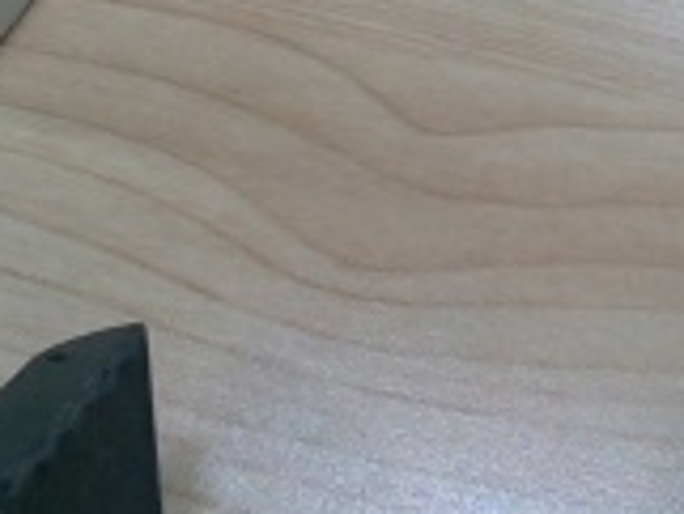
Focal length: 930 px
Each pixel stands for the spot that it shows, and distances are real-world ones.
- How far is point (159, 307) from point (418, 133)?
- It comes to 4.4 cm.
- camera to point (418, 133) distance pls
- 13.5 cm, roughly.
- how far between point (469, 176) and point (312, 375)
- I'd say 3.7 cm.
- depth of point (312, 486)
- 10.7 cm from the camera.
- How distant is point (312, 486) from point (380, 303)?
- About 2.6 cm.
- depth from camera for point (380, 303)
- The camera is 12.0 cm from point (380, 303).
